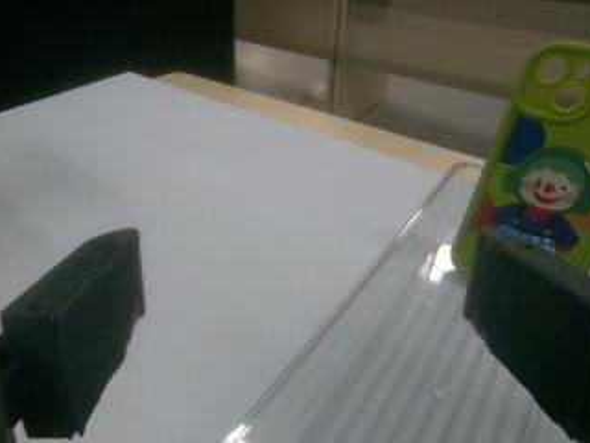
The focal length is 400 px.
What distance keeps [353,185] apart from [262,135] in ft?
0.46

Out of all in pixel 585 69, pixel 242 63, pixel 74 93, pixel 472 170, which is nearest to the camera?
pixel 585 69

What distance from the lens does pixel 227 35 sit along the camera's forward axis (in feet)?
4.70

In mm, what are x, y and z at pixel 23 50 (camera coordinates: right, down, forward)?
(-670, -420, 934)

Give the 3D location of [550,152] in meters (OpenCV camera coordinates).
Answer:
(0.151, -0.041, 0.247)

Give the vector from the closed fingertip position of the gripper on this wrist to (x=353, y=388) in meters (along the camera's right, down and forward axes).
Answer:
(0.031, 0.086, 0.111)

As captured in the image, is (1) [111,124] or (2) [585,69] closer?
(2) [585,69]

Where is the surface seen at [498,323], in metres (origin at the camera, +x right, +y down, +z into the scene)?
(0.044, 0.022, 0.090)

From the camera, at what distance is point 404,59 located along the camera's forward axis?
1.60 m

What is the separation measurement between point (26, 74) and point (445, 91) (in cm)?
216.8

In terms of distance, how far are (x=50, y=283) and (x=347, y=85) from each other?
6.257 ft

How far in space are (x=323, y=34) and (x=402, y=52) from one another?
1.153ft

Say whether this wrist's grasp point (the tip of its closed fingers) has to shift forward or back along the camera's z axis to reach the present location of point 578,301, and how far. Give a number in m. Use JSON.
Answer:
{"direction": "back", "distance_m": 0.041}

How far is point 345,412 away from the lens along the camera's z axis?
21.3cm

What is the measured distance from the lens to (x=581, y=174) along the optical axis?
24.2cm

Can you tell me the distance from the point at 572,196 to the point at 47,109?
1.889 feet

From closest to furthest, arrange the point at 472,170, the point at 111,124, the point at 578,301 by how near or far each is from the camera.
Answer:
the point at 578,301
the point at 472,170
the point at 111,124

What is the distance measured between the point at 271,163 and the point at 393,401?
0.27 meters

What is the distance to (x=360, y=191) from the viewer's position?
385 mm

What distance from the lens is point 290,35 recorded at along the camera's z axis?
1808mm

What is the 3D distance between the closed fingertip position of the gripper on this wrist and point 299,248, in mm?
206

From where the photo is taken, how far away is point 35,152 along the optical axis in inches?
16.55

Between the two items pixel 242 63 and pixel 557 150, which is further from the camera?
pixel 242 63

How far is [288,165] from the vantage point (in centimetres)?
42.1

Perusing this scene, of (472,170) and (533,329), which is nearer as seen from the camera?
(533,329)

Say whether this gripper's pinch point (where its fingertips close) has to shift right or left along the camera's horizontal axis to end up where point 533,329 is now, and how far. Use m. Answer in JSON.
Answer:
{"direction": "right", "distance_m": 0.045}

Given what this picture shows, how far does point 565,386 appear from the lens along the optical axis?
0.07m
